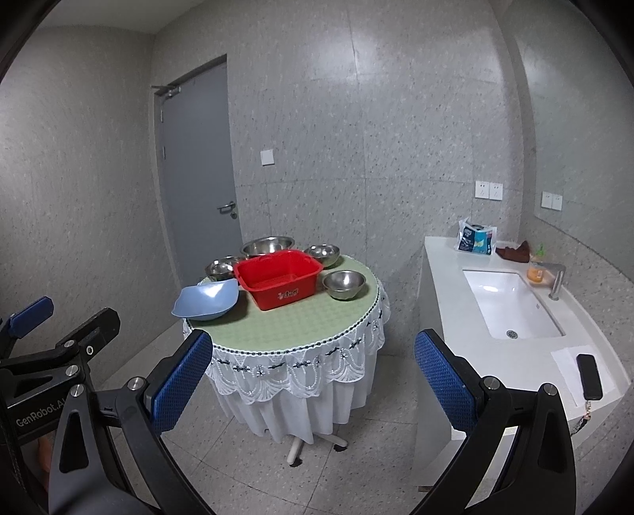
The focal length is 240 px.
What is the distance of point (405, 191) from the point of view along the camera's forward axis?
1.141 meters

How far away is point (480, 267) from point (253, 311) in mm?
870

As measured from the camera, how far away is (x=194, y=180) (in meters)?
1.691

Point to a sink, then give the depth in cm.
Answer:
[511,305], 69.1 cm

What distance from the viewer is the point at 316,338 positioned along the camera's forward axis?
0.486m

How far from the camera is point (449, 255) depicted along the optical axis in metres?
0.952

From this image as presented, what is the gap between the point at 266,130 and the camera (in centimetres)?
131.4

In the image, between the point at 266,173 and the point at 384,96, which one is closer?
the point at 384,96

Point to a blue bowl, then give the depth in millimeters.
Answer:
(206, 298), 628 millimeters

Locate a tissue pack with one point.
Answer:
[475, 239]

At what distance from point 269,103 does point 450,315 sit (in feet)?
4.685

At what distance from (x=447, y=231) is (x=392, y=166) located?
17.15 inches

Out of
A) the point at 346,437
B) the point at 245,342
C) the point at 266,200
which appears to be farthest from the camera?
the point at 266,200

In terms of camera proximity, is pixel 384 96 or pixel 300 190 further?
pixel 300 190

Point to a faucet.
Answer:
(558,280)

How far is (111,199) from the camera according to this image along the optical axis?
1404mm

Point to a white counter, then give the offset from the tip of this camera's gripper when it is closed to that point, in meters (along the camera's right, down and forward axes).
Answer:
(447, 273), offset (0.496, 0.015, 0.688)

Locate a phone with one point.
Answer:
(589,376)

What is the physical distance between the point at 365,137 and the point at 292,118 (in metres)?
0.441

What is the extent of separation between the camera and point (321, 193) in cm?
132.2

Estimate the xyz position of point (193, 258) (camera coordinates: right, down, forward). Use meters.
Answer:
(-1.068, -0.012, 1.990)

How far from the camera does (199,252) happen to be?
192.9 cm

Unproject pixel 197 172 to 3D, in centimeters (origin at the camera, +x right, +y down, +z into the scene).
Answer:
(-90.2, -67.3, 165.2)
